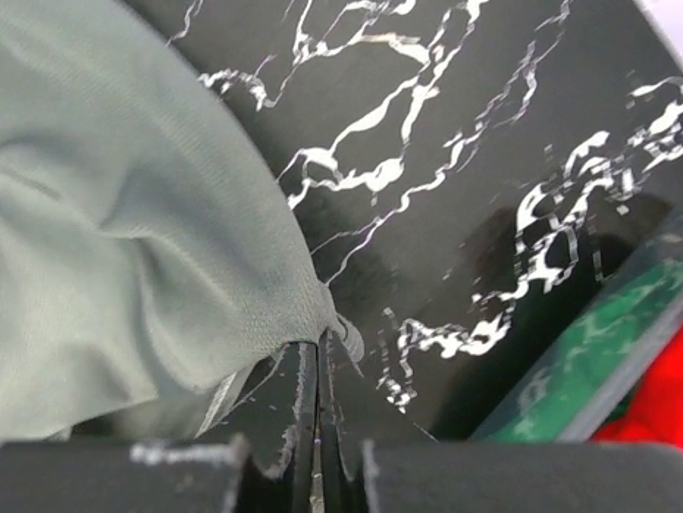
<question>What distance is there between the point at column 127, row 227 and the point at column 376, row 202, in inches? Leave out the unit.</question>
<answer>5.1</answer>
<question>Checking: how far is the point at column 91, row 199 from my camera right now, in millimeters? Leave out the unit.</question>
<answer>219</answer>
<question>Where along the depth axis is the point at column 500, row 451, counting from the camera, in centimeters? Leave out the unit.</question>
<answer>3.4</answer>
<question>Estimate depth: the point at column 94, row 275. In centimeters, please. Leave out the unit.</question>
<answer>23.0</answer>
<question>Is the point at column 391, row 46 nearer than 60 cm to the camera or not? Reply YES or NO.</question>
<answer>YES</answer>
